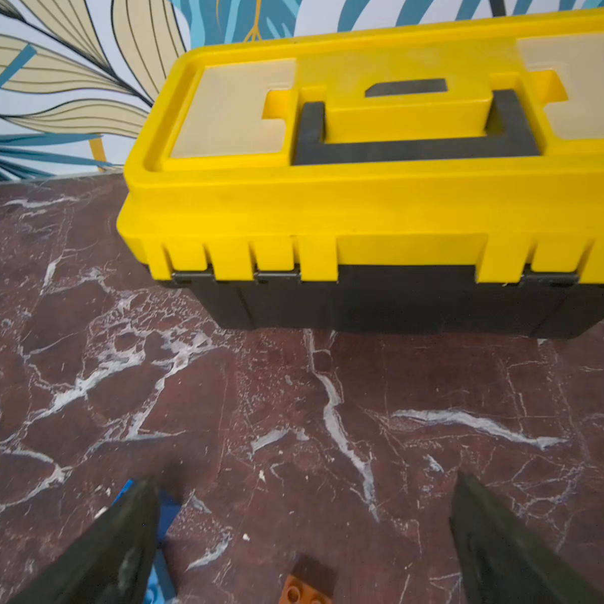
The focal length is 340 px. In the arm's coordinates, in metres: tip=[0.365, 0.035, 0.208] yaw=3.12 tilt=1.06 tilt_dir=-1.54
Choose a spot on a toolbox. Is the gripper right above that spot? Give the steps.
Toolbox: pixel (430, 209)
Spot straight below the gripper: (332, 523)
Gap right in the picture ≈ 0.063 m
Gap up in the picture ≈ 0.123 m
Picture right, in the arm's axes = (cos(yaw), sin(yaw)) = (cos(3.12), sin(3.12)) = (-1.000, 0.022)
Picture up, in the arm's axes = (-sin(yaw), cos(yaw)) = (-0.022, -1.000)
Move = gap right × picture right + gap up × picture up = 0.063 × (-1.000, 0.022) + 0.123 × (-0.022, -1.000) = (-0.066, -0.122) m
New position = tip + move = (0.365, 0.035) + (-0.066, -0.122) = (0.299, -0.087) m
Length of the move = √((-0.066)² + (-0.122)²) = 0.139 m
Lined up (within 0.02 m)? 0.139 ≥ 0.02, so no
